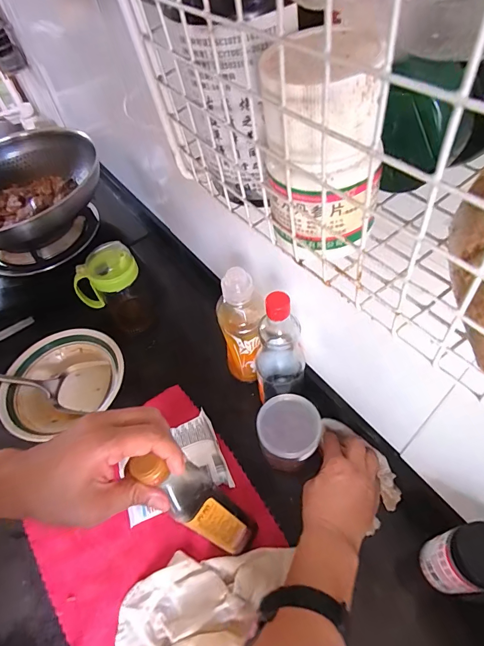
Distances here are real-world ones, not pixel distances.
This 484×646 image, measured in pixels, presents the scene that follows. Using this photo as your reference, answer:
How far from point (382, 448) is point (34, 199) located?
0.749 metres

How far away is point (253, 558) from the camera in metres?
0.460

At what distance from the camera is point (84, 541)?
51.7 cm

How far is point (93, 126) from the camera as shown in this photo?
1431 millimetres

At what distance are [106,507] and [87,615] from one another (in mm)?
263

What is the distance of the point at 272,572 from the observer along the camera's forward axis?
453 millimetres

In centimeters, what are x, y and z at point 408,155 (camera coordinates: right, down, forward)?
(5.2, -5.2, 11.7)

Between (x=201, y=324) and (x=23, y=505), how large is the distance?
1.844 ft

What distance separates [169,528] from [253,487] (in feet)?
0.414

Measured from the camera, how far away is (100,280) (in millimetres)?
615

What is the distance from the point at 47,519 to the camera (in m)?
0.305

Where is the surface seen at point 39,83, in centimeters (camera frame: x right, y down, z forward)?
(-65.5, -77.5, 121.7)

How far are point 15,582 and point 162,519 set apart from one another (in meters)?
0.205

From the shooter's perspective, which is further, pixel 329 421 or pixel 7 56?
pixel 7 56

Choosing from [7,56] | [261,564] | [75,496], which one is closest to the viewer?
[75,496]

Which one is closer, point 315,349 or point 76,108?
point 315,349

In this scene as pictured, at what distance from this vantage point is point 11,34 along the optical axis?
3.383ft

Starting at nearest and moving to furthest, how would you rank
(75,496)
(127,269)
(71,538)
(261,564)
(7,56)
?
1. (75,496)
2. (261,564)
3. (71,538)
4. (127,269)
5. (7,56)

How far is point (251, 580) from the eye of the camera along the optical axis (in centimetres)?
44.8

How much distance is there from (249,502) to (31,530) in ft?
1.015

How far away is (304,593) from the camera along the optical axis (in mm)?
357

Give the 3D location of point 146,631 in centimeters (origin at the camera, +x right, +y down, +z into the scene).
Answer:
(-11.2, 36.3, 44.3)

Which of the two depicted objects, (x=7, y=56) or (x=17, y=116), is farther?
(x=17, y=116)
